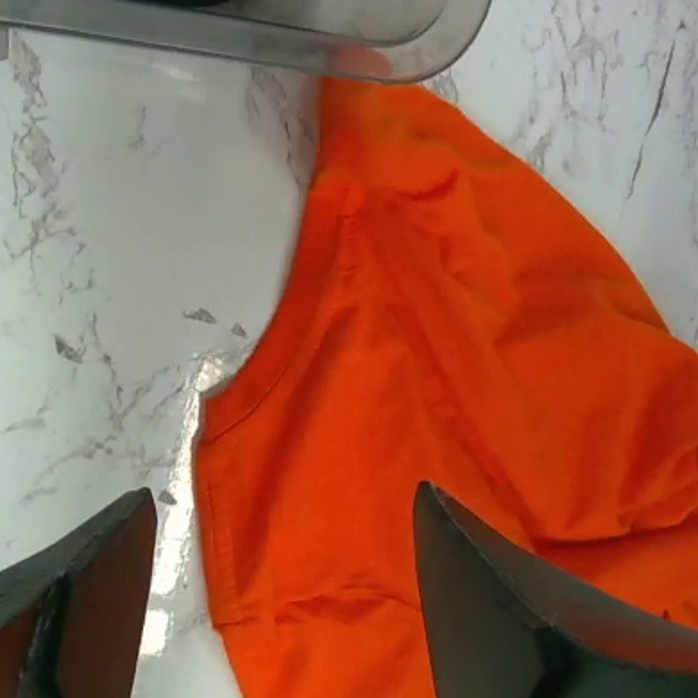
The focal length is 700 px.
the orange shirt at x=283, y=578 depth (from camera)	0.348 m
